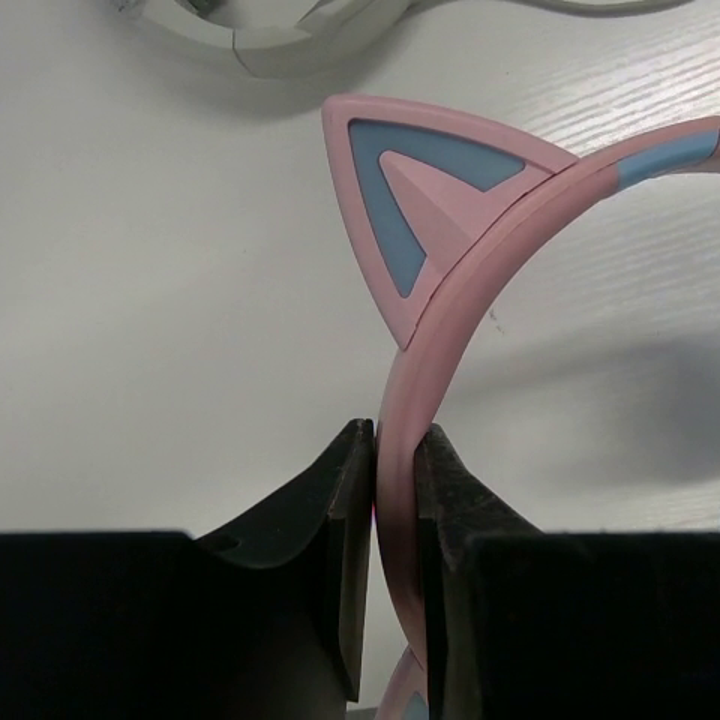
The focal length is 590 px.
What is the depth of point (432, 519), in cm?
8.4
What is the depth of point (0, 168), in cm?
35.0
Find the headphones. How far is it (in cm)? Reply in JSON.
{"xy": [452, 195], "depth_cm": 11.8}
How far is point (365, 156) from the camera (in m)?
0.12
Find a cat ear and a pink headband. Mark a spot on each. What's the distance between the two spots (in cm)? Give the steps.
Cat ear: pixel (425, 173), depth: about 11.7 cm
Pink headband: pixel (479, 233), depth: about 12.0 cm
Difference across the image: about 1.6 cm
Depth difference = 12.0 - 11.7 = 0.3 cm
Total distance = sqrt(difference across the image^2 + depth difference^2) = sqrt(1.6^2 + 0.3^2) = 1.6 cm
